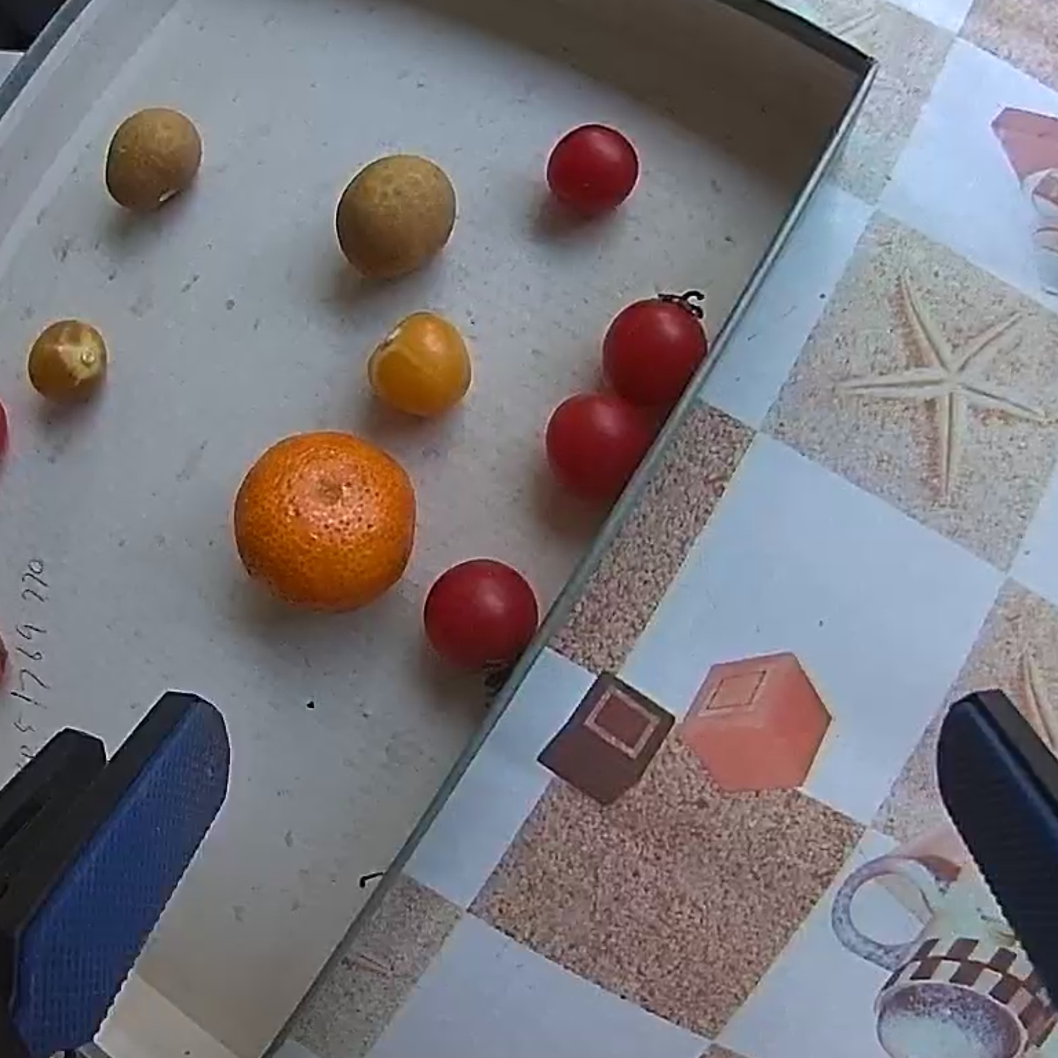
**Question:** If this photo were placed immediately to the right of another photo, would the white shallow tray at <328, 13> be closer to the join than to this photo's outer edge?
**Answer:** yes

**Question:** Drawing a vertical line through the orange at <321, 510>, how many of the red cherry tomato at <481, 610> and the orange at <321, 510> lie strictly to its right in the picture: one or none?
**Answer:** one

**Question:** Once the picture is rotated 180 degrees, which would have the larger top-origin y pixel value, the red cherry tomato at <481, 610> or the small yellow fruit at <420, 368>?
**Answer:** the small yellow fruit

**Question:** Does nudging the orange at <321, 510> on its left side, as the camera sees it, move it farther or closer, relative to the red cherry tomato at <481, 610>?
**Answer:** closer

